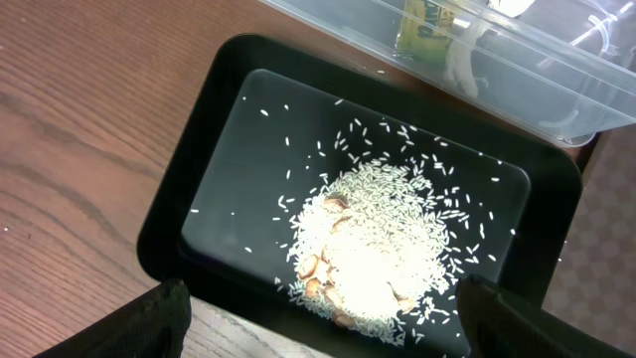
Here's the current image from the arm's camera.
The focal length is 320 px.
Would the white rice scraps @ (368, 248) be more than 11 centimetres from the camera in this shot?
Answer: yes
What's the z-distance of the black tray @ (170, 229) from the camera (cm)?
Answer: 25.1 centimetres
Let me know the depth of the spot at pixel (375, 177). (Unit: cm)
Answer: 25.9 centimetres
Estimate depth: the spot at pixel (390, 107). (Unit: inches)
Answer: 10.1 inches
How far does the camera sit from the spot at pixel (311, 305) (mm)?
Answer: 252 millimetres
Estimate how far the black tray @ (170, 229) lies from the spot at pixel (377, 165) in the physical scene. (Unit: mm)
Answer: 170 millimetres
